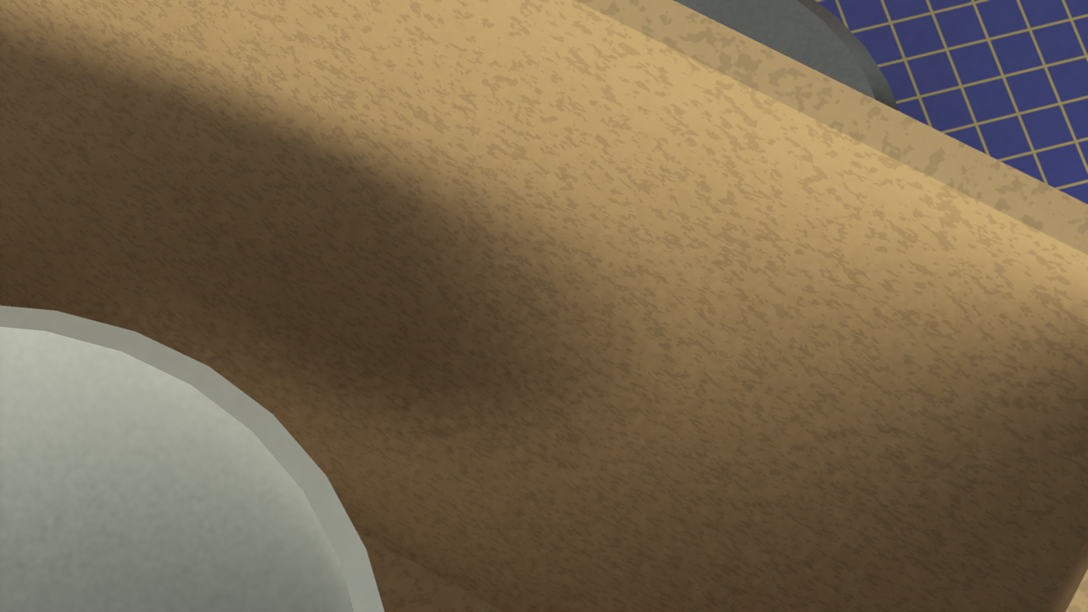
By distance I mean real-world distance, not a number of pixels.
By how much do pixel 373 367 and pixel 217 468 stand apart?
8.9 centimetres

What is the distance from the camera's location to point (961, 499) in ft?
1.021

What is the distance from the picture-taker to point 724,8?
0.387 m

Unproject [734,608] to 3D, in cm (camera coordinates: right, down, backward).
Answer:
(2.9, 4.6, -39.0)

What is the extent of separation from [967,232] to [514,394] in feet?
0.387

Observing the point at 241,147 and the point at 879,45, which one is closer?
the point at 241,147

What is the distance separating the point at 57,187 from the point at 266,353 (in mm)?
42

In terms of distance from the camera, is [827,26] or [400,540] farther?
[400,540]

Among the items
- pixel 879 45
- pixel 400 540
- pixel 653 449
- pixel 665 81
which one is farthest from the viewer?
pixel 879 45

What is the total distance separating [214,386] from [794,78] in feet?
0.252

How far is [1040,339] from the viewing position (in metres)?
0.267

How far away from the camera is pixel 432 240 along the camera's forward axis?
33.2 centimetres

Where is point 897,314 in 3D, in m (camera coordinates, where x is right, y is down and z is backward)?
(0.038, 0.001, -0.279)

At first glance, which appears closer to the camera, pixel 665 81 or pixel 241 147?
pixel 665 81

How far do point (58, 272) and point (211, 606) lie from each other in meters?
0.134

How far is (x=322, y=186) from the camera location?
33.6cm

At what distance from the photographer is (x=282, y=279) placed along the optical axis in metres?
0.374

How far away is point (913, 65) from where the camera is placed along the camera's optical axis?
1.670ft

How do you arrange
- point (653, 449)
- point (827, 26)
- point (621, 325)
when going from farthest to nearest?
point (827, 26), point (653, 449), point (621, 325)

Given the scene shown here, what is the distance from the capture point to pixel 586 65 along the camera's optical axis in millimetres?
269

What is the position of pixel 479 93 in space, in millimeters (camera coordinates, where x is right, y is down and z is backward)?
(-7, -24, -288)

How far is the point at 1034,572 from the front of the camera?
0.318 m

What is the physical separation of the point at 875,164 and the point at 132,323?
0.674 feet
